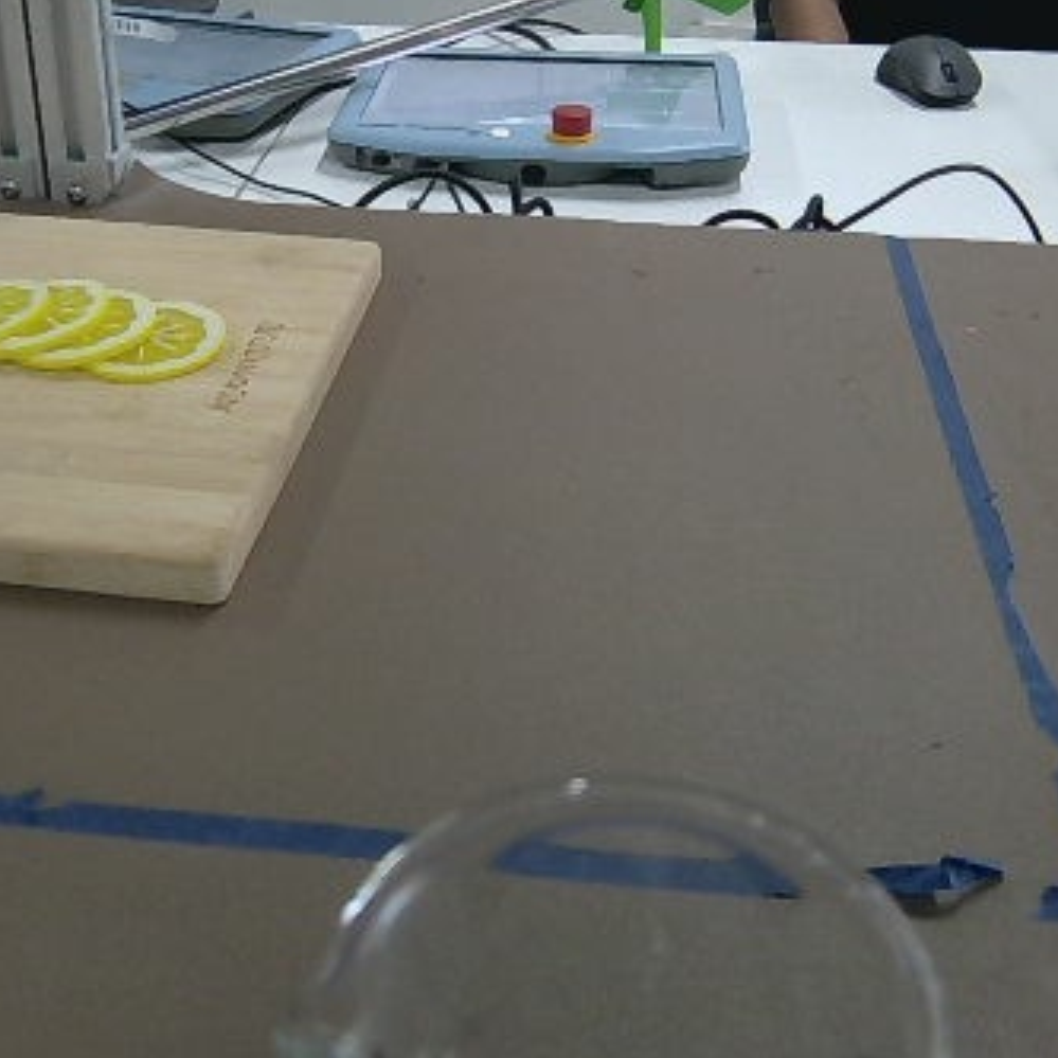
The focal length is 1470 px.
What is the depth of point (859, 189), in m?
1.019
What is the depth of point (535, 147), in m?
0.998
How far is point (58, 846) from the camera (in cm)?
35.8
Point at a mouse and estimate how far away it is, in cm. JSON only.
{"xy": [929, 71], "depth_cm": 119.8}
